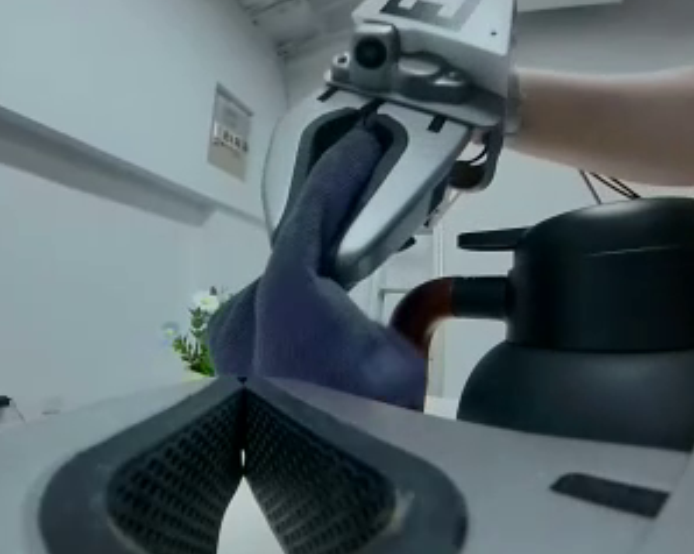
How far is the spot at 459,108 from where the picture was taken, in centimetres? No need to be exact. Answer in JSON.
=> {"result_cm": 18}
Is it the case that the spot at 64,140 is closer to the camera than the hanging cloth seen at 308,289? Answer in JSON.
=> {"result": false}
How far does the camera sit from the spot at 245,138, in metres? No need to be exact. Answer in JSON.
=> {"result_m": 2.20}
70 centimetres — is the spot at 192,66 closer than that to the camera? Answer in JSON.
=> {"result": false}
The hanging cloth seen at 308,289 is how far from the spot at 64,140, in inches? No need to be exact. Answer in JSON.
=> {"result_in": 58}
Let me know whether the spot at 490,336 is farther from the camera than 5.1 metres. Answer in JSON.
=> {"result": false}
